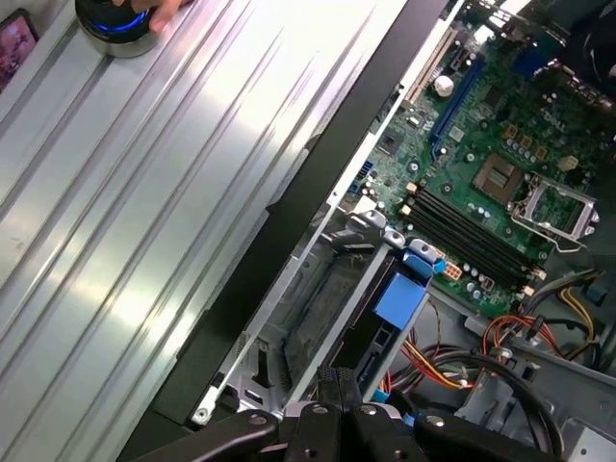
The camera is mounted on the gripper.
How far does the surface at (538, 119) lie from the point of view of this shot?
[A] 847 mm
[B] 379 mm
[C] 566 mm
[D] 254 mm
B
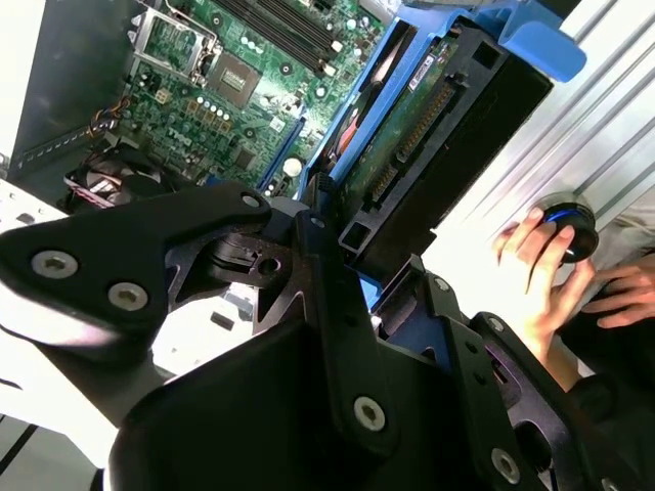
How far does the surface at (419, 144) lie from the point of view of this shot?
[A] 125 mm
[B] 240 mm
A
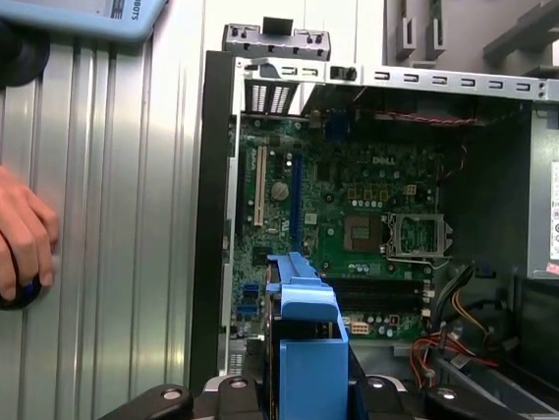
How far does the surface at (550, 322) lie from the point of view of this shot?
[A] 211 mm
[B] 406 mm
B
